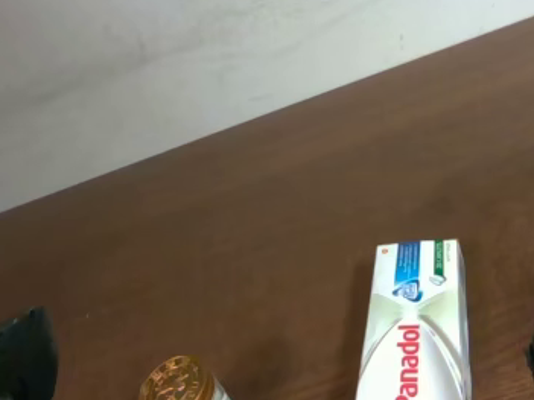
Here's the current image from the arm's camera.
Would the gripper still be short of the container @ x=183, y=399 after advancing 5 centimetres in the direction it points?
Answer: Yes.
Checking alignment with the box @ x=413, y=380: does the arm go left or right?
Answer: right
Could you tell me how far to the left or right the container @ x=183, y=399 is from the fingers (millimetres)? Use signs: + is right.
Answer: -52
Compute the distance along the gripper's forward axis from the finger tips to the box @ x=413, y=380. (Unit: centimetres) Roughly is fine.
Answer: 9
